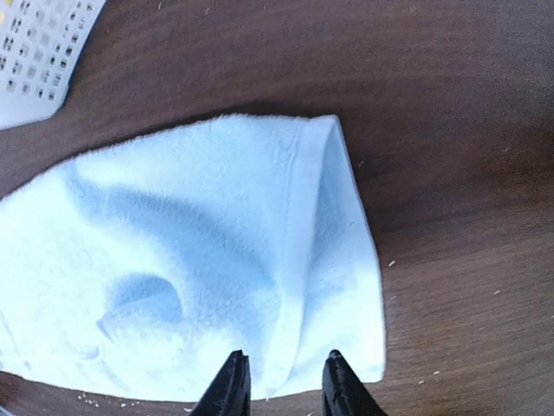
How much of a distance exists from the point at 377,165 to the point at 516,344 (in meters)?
0.159

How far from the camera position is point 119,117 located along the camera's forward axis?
16.1 centimetres

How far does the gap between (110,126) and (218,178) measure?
8.9 centimetres

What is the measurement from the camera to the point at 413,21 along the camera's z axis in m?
0.134

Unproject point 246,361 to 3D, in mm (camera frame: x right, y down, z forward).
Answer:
(-12, 53, 91)

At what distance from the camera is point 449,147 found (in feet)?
0.453

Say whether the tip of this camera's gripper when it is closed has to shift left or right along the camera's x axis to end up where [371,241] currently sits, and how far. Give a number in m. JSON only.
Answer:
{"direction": "right", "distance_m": 0.045}

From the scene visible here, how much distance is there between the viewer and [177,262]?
146 mm

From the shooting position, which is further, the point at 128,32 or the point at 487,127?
the point at 128,32

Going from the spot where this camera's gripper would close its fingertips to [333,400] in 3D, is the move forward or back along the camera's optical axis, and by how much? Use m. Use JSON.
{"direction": "back", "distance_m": 0.017}

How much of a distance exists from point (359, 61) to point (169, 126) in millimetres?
112

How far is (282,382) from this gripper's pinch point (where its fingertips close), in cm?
7.2

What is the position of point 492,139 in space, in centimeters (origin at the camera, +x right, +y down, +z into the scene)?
(11.9, -3.8, 13.4)

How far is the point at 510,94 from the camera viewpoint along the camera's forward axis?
12.9 centimetres

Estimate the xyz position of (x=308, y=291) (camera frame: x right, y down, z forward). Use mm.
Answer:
(14, 42, 142)

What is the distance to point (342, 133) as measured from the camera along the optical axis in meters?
0.145

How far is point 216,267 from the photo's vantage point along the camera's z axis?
5.69 inches

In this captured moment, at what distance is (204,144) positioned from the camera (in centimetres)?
14.5

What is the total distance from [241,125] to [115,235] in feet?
0.317

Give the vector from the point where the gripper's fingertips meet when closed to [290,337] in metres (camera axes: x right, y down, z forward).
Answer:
(0.003, 0.012, 0.048)

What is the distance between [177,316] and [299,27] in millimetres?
171

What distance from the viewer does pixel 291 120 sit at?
0.138m

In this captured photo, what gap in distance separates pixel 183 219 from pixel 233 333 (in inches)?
2.53
